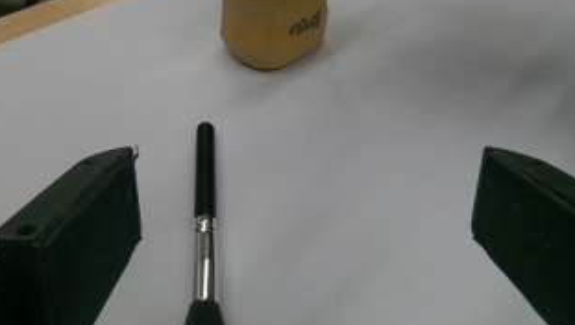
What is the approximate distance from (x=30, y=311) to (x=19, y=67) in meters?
0.32

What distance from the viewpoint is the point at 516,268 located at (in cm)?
8.5

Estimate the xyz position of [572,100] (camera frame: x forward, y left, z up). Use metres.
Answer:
(0.286, -0.197, 0.043)

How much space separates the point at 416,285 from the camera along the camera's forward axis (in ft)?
0.65

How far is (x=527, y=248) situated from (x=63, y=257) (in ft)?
0.28

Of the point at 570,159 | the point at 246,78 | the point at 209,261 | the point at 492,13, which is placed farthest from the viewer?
the point at 492,13

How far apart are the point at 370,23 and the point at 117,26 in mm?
227

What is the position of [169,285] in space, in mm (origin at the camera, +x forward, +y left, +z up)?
(195, 58, -60)

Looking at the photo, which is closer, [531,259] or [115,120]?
[531,259]

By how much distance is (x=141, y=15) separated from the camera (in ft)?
1.19

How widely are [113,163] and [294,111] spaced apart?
0.20 meters

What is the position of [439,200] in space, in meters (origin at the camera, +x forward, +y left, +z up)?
(0.230, -0.084, -0.021)

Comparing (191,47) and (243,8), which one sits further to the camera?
(191,47)

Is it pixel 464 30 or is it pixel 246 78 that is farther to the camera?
pixel 464 30

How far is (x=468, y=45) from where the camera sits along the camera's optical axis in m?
0.33

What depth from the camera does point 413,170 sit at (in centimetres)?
24.3

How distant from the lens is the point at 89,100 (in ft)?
0.93

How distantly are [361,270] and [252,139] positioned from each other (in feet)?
0.35

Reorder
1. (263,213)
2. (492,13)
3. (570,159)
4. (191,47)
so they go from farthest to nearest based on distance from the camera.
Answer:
1. (492,13)
2. (191,47)
3. (570,159)
4. (263,213)

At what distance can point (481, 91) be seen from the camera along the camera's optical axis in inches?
11.48

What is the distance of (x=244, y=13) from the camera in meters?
0.28

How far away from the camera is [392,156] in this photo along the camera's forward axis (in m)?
0.25

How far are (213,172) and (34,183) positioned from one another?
11.0cm
